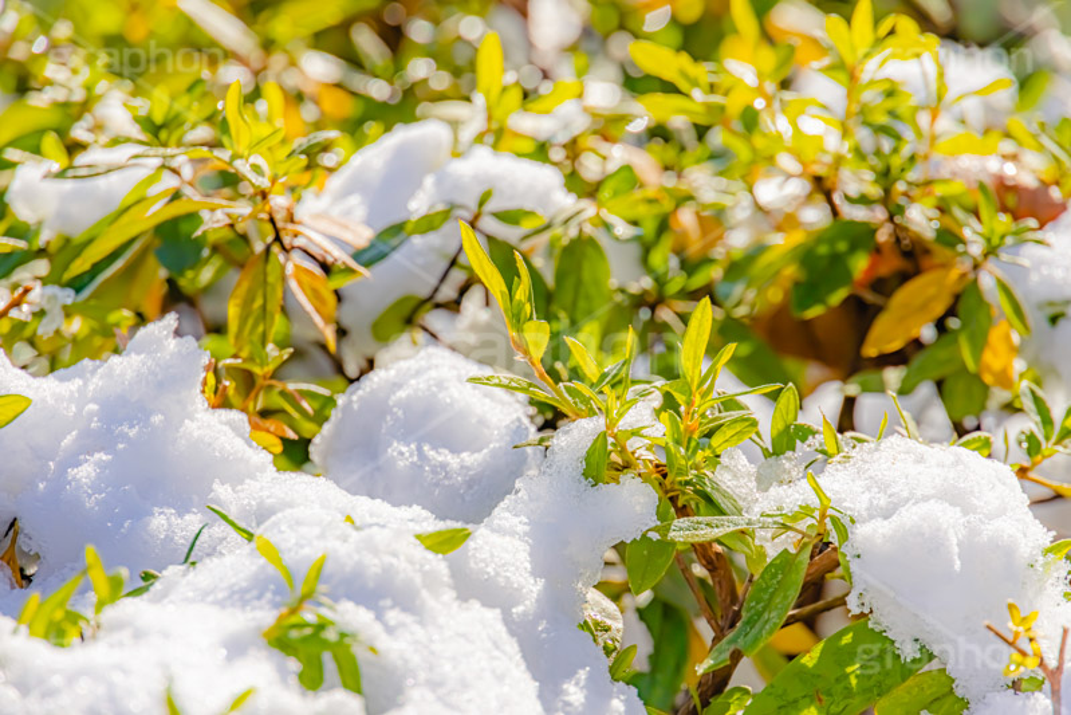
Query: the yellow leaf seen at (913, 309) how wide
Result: 0.015 metres
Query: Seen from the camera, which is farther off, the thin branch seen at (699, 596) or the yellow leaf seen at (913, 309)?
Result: the yellow leaf
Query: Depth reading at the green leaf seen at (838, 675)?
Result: 0.385 metres
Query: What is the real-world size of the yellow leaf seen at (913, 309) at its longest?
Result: 0.042 metres
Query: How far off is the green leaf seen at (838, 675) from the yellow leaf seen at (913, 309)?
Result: 0.160 metres
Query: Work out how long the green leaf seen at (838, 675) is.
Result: 0.046 metres
